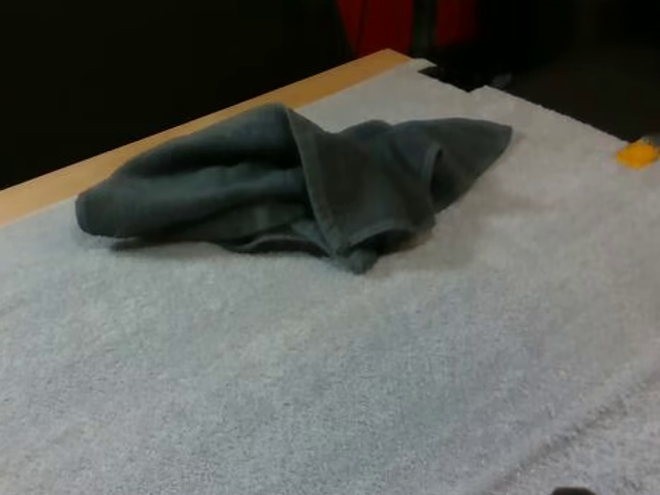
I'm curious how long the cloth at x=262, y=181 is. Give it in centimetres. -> ~27 centimetres
